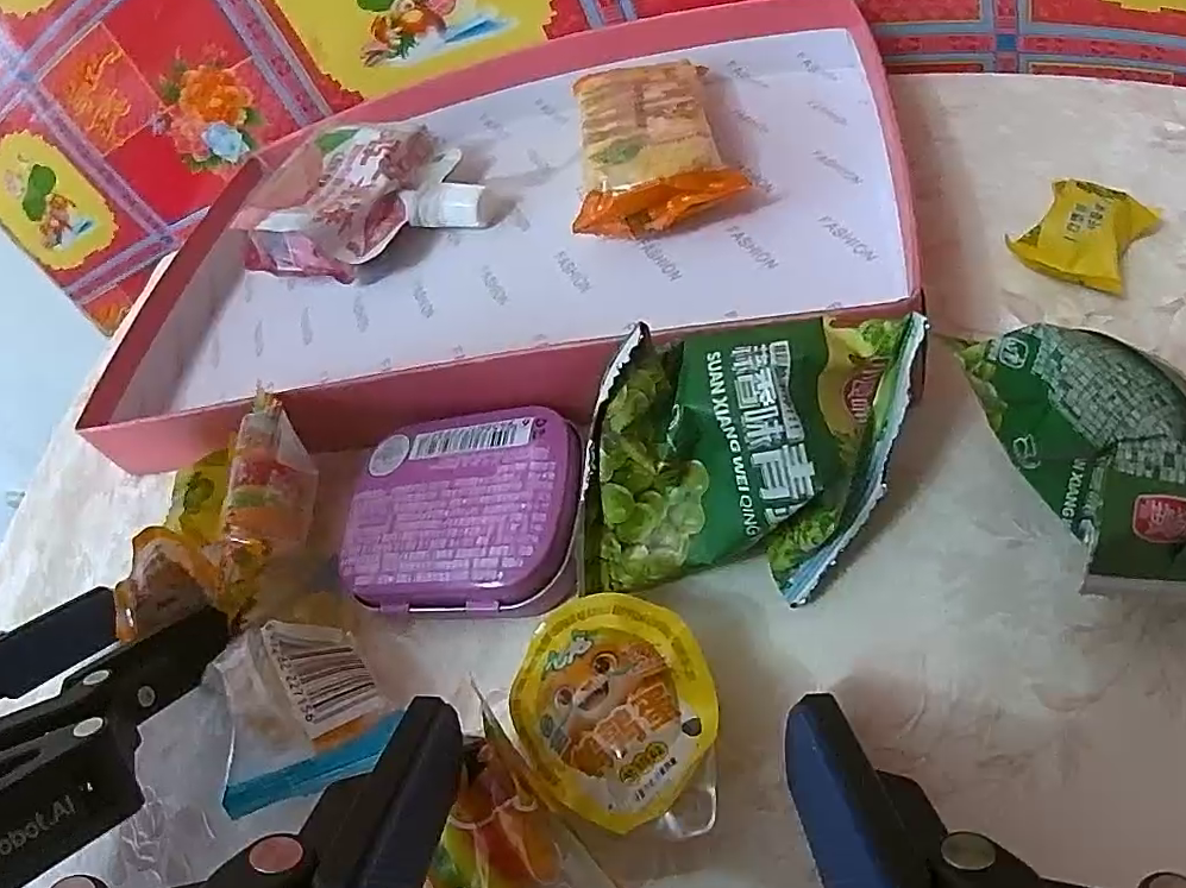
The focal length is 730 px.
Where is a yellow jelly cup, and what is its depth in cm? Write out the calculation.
Position in the image: (621, 713)
Endpoints: (572, 815), (660, 607)
Apparent span = sqrt((660 - 572)^2 + (815 - 607)^2) = 226 px
True span: about 3.9 cm
Depth = focal length * true span / apparent span = 730 * 3.9 / 226 = 12.6 cm
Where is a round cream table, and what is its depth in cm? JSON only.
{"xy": [1162, 797], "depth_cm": 9.4}
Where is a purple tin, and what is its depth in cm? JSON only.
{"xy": [460, 505], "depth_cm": 15.1}
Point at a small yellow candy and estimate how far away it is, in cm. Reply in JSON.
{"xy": [1085, 232], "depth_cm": 14.0}
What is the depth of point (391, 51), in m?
0.244
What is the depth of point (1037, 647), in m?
0.115
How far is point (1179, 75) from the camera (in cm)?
18.1
